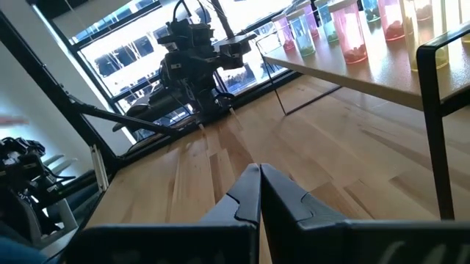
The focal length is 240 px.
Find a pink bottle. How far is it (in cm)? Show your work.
Position in the image: (345, 19)
Edges: (337, 33), (361, 28)
Apparent size = √((361 − 337)² + (33 − 28)²) = 25 px
Actual size ≈ 2.3 cm
Depth = focal length × actual size / apparent size = 240 × 2.3 / 25 = 22.1 cm
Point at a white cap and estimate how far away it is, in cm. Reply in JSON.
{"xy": [297, 13], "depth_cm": 32.5}
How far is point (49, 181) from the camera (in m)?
0.77
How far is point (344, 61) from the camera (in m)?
0.26
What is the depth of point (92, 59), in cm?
296.2
